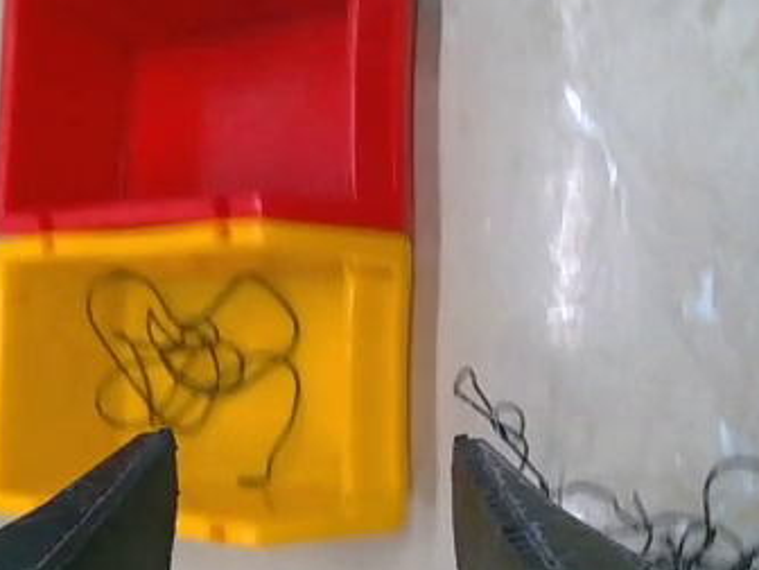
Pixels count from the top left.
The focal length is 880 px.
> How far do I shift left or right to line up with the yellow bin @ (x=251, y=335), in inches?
1.6 in to the left, more or less.
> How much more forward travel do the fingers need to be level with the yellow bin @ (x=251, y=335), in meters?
Roughly 0.189 m ahead of the tips.
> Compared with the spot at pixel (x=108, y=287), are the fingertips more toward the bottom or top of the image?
The fingertips are nearer the bottom of the image than the spot at pixel (x=108, y=287).
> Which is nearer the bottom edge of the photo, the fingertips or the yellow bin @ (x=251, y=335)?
The fingertips are closer to the bottom edge than the yellow bin @ (x=251, y=335).
